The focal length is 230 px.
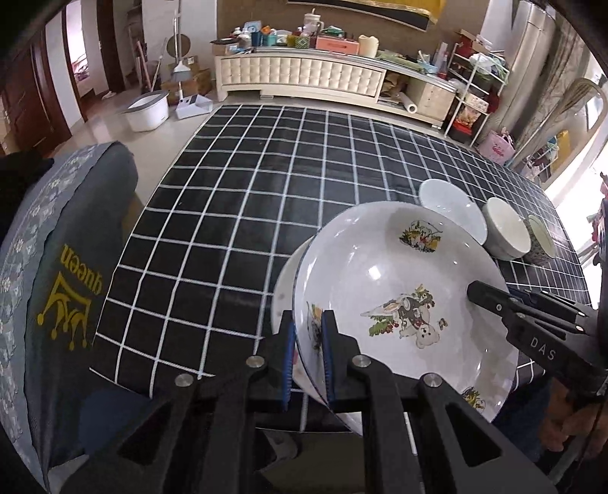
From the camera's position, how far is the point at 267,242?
0.887 ft

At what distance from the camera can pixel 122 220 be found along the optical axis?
0.45 metres

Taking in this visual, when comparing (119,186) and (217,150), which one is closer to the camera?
(217,150)

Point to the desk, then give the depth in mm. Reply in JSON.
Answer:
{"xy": [266, 197], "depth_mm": 306}

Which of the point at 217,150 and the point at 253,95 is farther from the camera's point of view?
the point at 253,95

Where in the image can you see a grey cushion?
(57, 288)

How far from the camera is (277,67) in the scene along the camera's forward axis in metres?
1.17

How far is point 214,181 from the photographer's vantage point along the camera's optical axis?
314mm

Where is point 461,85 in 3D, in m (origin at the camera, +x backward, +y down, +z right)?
(-1.110, -1.275, 1.164)

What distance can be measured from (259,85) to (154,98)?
0.73 metres

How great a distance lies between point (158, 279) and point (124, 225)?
1.284 feet

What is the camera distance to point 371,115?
1.41m

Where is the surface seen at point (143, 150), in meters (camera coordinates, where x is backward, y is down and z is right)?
(-1.024, -0.614, -0.970)

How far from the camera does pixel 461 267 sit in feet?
0.56

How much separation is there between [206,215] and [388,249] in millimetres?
226

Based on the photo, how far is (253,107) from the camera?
45.3 cm

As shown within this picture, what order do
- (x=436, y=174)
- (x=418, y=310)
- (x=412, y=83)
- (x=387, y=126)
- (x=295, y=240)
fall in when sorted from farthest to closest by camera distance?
1. (x=412, y=83)
2. (x=387, y=126)
3. (x=436, y=174)
4. (x=295, y=240)
5. (x=418, y=310)

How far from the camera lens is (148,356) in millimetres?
183

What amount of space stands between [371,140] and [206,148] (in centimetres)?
31.9
